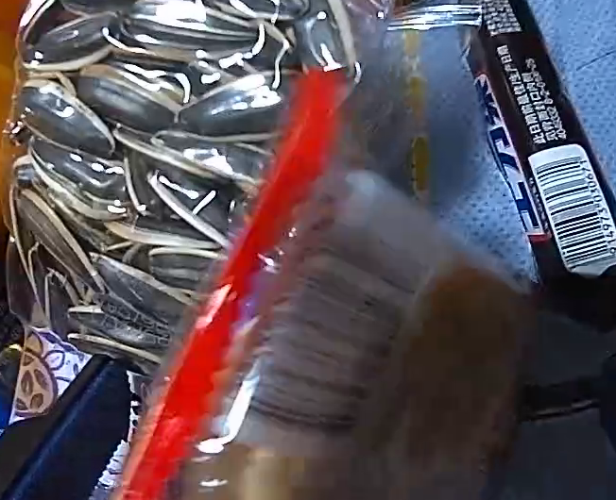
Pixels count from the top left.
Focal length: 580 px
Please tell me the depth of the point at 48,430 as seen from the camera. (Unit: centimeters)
It's 8.4 cm away.
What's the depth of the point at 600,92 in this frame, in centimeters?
14.3 cm, roughly.
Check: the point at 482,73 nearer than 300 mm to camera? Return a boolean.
True
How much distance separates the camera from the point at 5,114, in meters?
It's about 0.121 m away.
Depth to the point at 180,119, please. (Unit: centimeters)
It's about 10.1 cm away.
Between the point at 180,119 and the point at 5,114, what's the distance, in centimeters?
approx 5.3 cm
